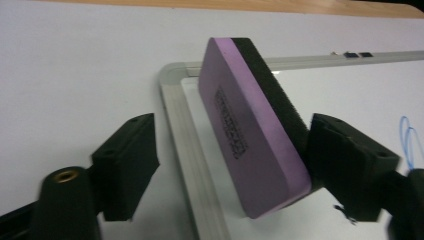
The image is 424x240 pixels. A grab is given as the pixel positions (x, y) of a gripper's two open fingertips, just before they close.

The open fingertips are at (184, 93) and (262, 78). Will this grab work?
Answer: Yes

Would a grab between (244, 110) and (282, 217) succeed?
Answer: No

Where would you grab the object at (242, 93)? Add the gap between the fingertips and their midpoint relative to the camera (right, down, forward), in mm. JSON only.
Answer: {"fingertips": [[200, 170], [310, 147]], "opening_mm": 75, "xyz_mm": [29, 22, 129]}

